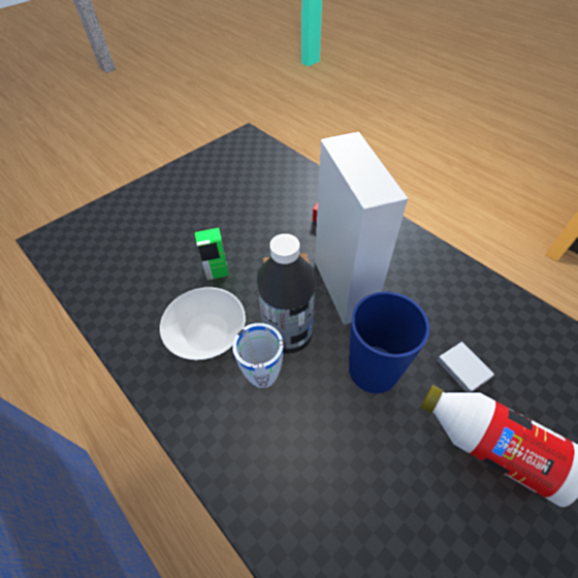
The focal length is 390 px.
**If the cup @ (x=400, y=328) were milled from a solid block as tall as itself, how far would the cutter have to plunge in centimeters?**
10.8

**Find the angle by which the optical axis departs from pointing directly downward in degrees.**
37

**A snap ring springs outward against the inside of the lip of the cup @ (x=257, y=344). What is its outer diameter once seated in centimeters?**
5.0

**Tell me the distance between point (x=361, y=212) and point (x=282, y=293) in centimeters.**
11.9

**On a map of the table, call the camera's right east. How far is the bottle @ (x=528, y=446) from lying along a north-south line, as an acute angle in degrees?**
55

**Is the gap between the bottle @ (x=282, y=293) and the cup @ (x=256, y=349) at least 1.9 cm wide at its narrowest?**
no

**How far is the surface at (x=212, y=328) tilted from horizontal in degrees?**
0

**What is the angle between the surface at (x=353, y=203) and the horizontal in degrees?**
89

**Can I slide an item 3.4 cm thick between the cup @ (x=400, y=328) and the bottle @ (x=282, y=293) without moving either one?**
yes

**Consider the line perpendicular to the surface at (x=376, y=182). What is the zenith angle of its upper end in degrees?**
0

